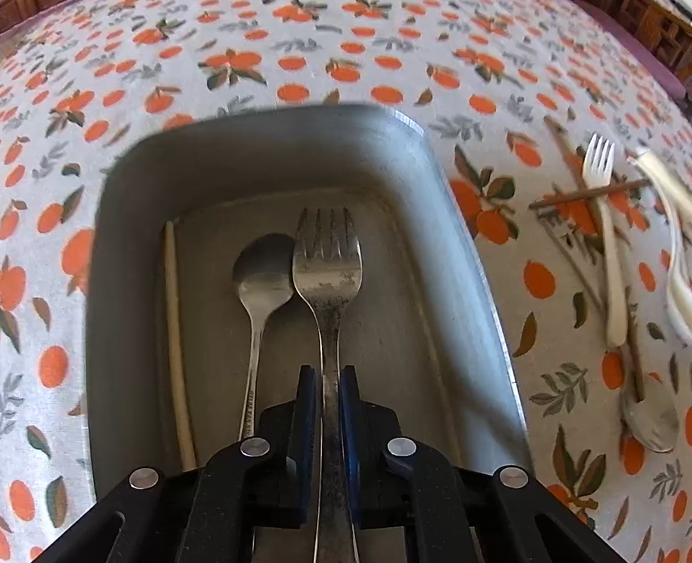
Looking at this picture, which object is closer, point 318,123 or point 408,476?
point 408,476

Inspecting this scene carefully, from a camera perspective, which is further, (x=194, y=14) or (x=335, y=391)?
(x=194, y=14)

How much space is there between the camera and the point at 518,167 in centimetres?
19.9

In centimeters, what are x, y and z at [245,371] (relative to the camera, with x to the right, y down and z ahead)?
(-4.0, 3.6, 13.6)

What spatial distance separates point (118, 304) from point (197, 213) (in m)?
0.068

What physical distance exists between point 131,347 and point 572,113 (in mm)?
343

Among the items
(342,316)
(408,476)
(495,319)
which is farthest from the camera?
(342,316)

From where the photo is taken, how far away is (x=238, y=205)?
16.5cm

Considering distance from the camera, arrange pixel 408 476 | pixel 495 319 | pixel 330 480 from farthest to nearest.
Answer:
1. pixel 330 480
2. pixel 495 319
3. pixel 408 476

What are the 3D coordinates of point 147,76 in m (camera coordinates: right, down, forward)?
(-0.152, -0.161, 0.216)

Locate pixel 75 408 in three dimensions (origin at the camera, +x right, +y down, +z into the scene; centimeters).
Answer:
(-12.1, 5.7, 12.1)

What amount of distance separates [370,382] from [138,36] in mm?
366

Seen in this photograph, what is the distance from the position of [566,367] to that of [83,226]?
0.262 metres

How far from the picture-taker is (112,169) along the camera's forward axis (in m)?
0.107

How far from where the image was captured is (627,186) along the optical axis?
0.672 feet

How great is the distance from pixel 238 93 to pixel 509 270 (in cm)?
19.6

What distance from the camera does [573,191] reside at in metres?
0.198

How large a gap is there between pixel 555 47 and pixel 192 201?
0.423 m

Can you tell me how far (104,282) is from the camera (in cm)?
9.9

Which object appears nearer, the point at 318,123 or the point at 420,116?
the point at 318,123

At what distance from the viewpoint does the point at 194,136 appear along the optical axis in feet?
0.410

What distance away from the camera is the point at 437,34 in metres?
0.266

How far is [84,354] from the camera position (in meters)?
0.082
